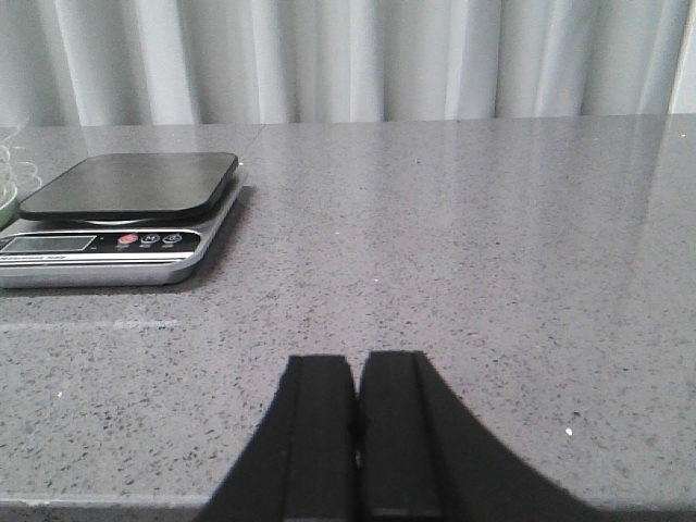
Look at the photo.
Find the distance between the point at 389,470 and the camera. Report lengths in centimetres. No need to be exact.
8

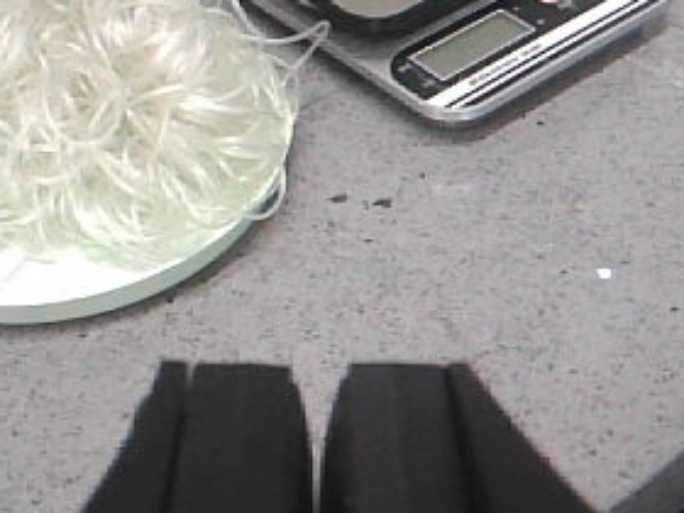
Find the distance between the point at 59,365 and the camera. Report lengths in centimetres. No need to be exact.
41

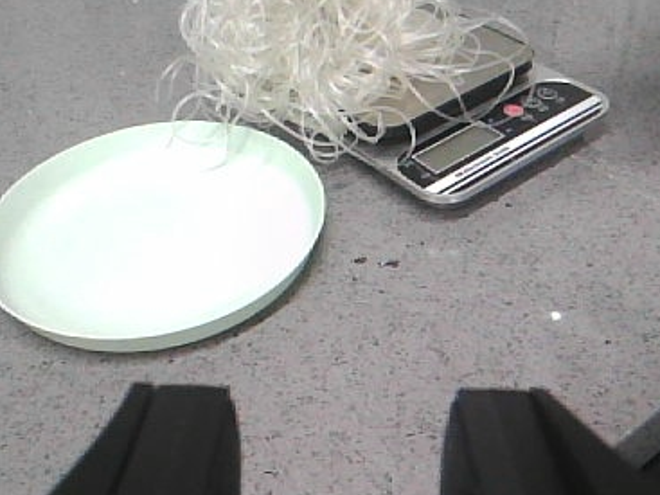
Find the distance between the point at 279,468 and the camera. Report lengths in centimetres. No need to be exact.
37

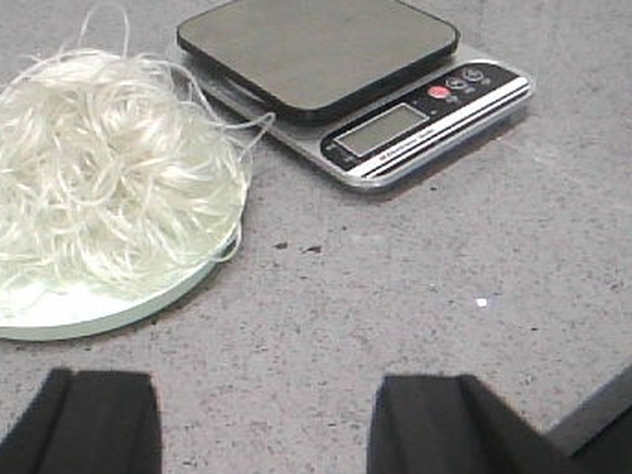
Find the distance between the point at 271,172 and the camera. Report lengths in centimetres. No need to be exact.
52

